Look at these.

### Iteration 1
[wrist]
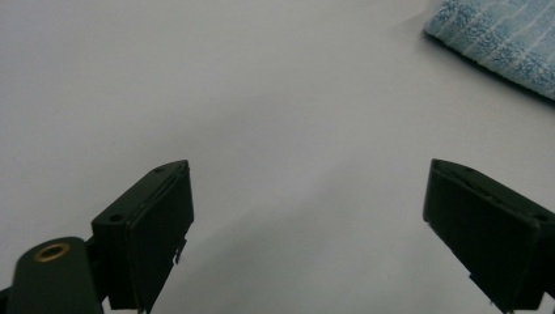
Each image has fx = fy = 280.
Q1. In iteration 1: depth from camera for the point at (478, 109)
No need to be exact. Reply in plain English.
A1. Looks like 18 centimeters.

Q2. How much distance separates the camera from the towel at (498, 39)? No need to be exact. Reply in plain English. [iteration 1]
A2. About 19 centimeters from the camera.


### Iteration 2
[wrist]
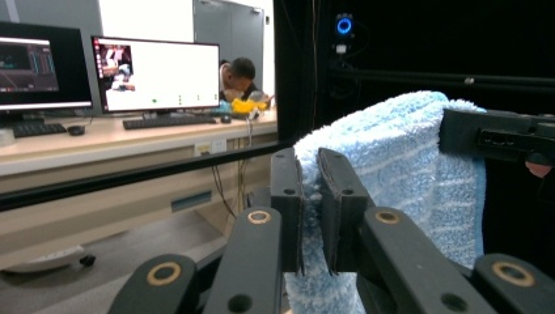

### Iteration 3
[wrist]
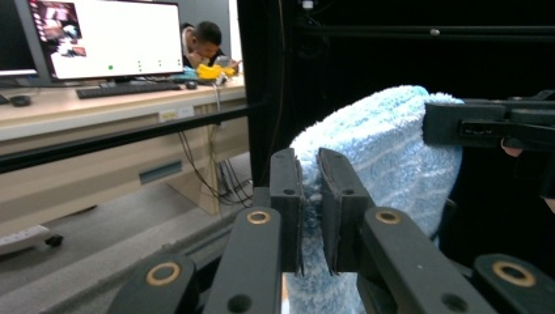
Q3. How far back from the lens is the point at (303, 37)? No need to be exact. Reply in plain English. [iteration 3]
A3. The point at (303, 37) sits about 126 centimeters away.


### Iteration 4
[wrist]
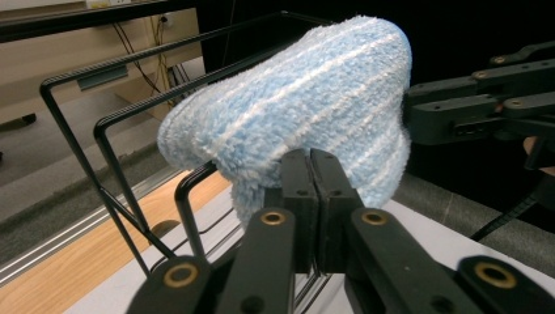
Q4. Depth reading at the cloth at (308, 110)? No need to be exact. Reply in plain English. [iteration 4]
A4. Its depth is about 11 centimeters.

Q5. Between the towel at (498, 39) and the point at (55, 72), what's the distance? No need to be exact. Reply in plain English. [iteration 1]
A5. Best guess: 29 centimeters.

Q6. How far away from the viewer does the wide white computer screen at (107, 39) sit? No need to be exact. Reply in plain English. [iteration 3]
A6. Depth: 132 centimeters.

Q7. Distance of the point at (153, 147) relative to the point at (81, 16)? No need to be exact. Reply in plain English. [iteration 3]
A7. About 64 centimeters apart.

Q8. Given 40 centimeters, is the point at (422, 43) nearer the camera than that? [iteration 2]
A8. no

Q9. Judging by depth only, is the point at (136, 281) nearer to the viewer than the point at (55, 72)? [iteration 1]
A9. yes

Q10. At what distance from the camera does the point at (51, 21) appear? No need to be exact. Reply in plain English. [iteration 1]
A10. It's about 21 centimeters away.

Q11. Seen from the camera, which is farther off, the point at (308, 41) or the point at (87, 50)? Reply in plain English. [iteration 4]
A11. The point at (87, 50) is further away.

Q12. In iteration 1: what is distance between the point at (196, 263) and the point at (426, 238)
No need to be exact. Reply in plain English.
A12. Looks like 10 centimeters.

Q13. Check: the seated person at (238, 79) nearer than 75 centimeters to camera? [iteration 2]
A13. no

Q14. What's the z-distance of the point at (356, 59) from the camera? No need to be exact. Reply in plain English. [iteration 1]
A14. The point at (356, 59) sits about 20 centimeters away.

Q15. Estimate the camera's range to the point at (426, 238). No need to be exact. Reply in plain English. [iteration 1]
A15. Roughly 13 centimeters from the viewpoint.

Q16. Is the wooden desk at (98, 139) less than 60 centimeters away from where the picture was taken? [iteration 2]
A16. no

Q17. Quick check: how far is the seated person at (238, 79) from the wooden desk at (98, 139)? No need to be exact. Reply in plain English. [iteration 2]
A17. It comes to 94 centimeters.

